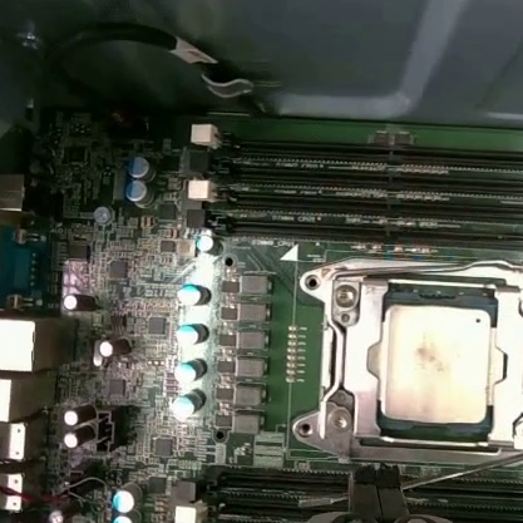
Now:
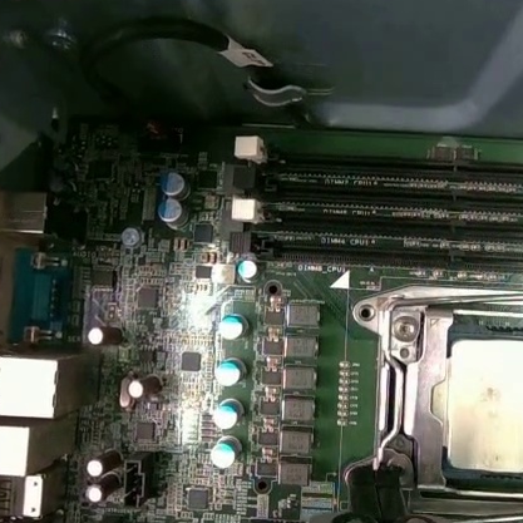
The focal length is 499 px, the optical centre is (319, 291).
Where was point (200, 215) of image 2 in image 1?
[164, 195]
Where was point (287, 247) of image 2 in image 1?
[241, 224]
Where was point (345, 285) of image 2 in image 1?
[294, 257]
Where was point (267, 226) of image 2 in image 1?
[222, 204]
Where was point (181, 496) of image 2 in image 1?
[148, 444]
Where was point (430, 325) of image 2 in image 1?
[367, 293]
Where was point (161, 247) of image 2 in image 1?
[130, 224]
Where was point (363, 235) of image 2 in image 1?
[309, 212]
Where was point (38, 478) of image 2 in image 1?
[21, 426]
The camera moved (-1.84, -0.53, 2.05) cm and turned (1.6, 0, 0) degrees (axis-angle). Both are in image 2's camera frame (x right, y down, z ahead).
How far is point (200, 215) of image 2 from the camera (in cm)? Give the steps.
Same point in image 1: (164, 195)
Lens distortion: small
Corrected for the turn = (164, 195) rotated by (-1.6, 0, 0) degrees = (165, 209)
Disparity in x = 165 - 200 = -35 px
Pixels from centre = 165 - 319 = -154 px
Depth = (focal length * move right - pixels from centre * move ahead) / disparity = (499 * (-1.84) - (-154) * 2.05) / (-35) = (-918.16 - (-315.7)) / (-35) = -602.46 / (-35) = 17.2 cm
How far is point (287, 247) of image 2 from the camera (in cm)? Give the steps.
Same point in image 1: (241, 224)
Lens distortion: small
Corrected for the turn = (241, 224) rotated by (-1.6, 0, 0) degrees = (241, 238)
Disparity in x = 241 - 287 = -46 px
Pixels from centre = 241 - 319 = -78 px
Depth = (focal length * move right - pixels from centre * move ahead) / disparity = (499 * (-1.84) - (-78) * 2.05) / (-46) = (-918.16 - (-159.9)) / (-46) = -758.26 / (-46) = 16.5 cm
